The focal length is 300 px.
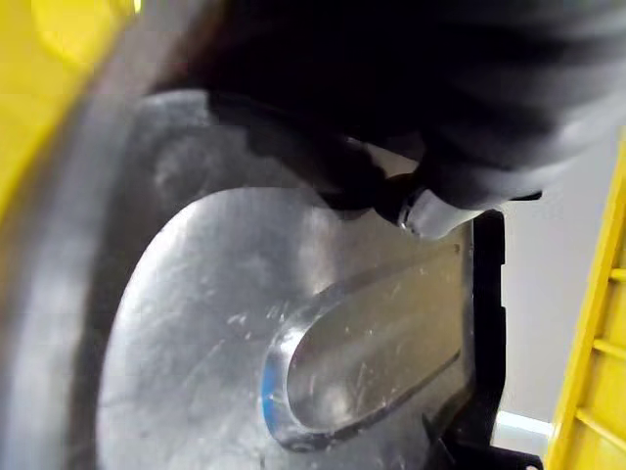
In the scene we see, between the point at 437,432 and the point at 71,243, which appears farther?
the point at 437,432

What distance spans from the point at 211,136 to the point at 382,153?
0.06 meters

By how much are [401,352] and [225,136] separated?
98mm

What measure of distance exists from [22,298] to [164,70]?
0.05 meters

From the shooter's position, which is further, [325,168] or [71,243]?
[325,168]

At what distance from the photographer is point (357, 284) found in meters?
0.10

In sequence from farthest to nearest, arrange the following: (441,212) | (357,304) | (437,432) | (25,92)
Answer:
(437,432) > (357,304) > (441,212) > (25,92)

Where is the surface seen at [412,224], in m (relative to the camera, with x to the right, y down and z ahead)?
(0.027, -0.008, 0.090)

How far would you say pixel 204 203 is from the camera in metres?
0.07

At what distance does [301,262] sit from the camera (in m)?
0.08

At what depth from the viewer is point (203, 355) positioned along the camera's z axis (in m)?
0.07

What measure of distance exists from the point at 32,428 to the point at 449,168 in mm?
86

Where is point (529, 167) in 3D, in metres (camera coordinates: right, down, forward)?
(0.037, -0.015, 0.055)

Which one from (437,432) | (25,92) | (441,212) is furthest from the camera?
(437,432)

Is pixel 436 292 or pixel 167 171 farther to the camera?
pixel 436 292

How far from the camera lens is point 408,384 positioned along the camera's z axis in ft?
0.40

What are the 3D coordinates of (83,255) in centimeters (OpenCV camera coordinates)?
(-3.9, 0.1, 5.1)

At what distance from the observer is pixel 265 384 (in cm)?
7.6

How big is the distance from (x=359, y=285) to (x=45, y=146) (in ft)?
0.27

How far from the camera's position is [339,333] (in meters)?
0.09

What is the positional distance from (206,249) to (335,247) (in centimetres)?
3.9

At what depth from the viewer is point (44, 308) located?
0.156 ft

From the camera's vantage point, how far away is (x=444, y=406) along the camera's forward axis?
0.14m
